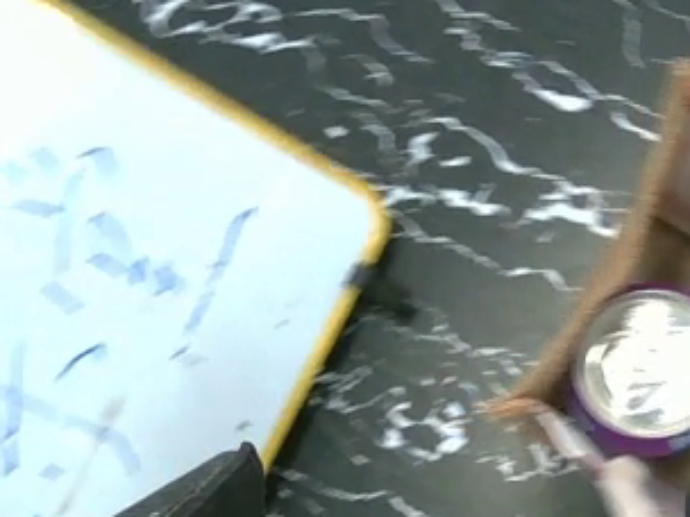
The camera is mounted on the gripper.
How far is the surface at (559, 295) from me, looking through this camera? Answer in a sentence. It's roughly 17.1 in from the lens.
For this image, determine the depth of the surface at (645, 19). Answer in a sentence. I'd say 18.0 in.
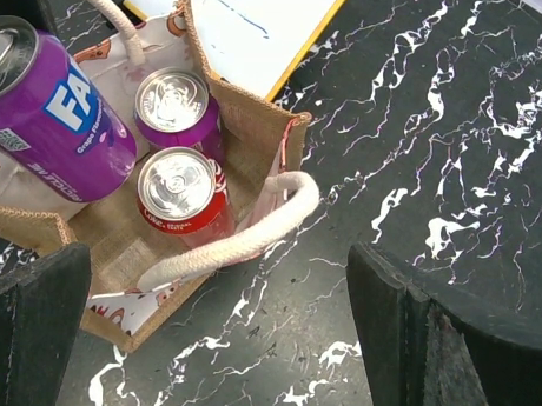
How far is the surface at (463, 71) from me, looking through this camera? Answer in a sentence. It's roughly 19.6 in from the lens.
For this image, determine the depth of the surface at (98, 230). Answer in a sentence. I'd say 16.3 in.
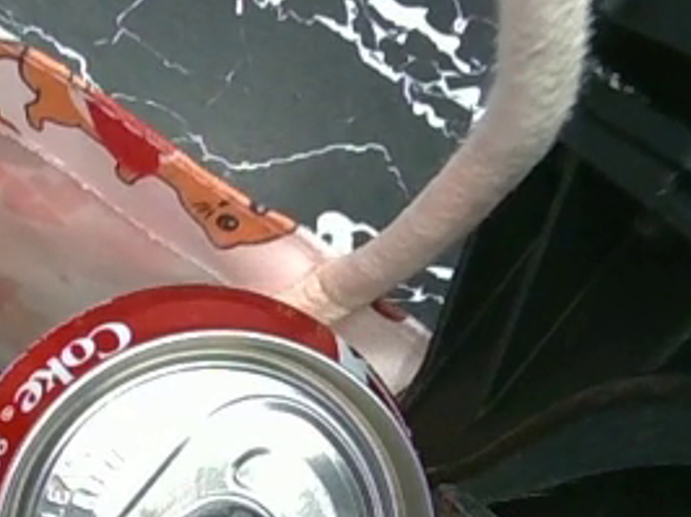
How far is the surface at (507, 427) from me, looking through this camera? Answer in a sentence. It's roughly 6.5 in from the lens.
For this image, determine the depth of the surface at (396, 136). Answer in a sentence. I'd say 14.7 in.
